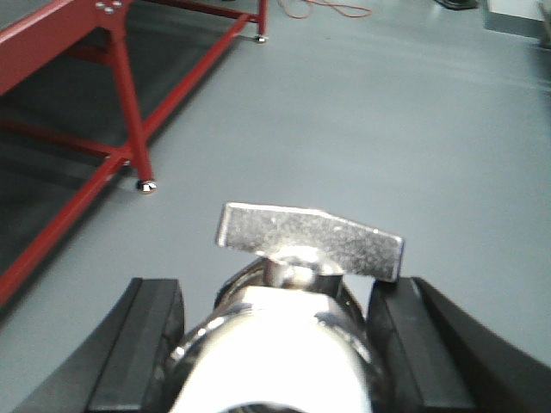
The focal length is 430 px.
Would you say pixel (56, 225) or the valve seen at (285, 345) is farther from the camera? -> Pixel (56, 225) is the farther one.
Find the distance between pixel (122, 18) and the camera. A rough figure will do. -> About 4 feet.
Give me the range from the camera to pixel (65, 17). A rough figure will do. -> 3 feet, roughly.
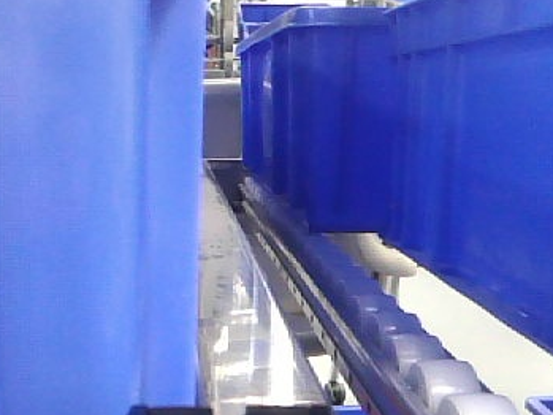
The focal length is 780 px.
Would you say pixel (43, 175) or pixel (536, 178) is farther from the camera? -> Pixel (536, 178) is the farther one.
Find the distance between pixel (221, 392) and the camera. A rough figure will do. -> About 1 foot.
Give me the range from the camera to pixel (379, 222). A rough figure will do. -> 2 feet, roughly.
